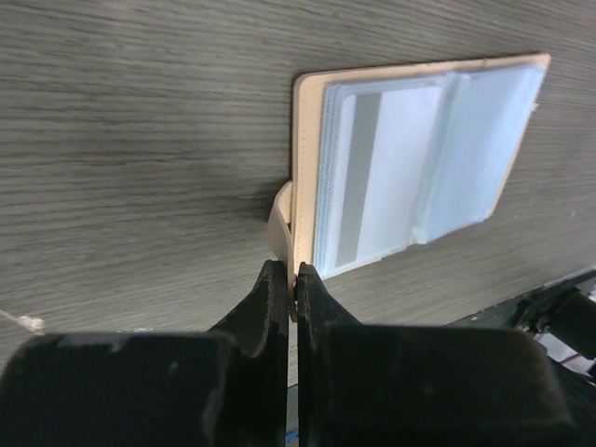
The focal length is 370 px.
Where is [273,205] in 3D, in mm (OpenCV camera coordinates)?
(-11, -8, 151)

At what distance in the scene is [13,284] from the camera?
0.388ft

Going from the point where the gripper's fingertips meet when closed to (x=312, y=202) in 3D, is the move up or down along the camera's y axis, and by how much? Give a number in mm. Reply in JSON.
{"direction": "up", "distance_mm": 28}

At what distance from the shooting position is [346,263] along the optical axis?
0.195m

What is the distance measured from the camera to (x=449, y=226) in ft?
0.758

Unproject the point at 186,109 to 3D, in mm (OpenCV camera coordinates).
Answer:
(-36, -38, 118)

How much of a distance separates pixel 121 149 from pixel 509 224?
0.284 metres

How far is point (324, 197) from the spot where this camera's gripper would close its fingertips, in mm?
35

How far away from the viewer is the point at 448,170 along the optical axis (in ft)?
0.639

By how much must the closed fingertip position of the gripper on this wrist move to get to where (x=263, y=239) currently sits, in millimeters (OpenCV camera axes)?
(-13, -12, 14)

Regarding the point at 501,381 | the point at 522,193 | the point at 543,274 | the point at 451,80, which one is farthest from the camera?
the point at 543,274

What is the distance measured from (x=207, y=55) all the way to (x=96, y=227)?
2.66 inches

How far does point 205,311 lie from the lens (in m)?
0.168

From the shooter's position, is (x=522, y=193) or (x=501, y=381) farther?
(x=522, y=193)

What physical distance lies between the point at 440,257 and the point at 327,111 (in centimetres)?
16.1

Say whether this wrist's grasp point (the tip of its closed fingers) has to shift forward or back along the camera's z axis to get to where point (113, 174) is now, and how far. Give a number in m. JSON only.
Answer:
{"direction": "back", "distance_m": 0.032}

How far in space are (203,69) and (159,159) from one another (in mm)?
33

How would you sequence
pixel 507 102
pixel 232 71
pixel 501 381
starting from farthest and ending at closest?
1. pixel 507 102
2. pixel 232 71
3. pixel 501 381

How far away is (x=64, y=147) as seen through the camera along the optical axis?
10.6 cm

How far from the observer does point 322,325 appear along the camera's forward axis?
82 millimetres

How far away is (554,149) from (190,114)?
265 mm

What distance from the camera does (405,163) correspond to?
174 mm

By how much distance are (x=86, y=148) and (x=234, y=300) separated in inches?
3.68

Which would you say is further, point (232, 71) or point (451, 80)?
point (451, 80)

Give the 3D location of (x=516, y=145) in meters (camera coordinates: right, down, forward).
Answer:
(0.135, -0.050, 0.225)

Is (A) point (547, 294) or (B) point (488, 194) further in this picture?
(A) point (547, 294)

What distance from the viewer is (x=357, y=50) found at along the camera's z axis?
0.140 meters
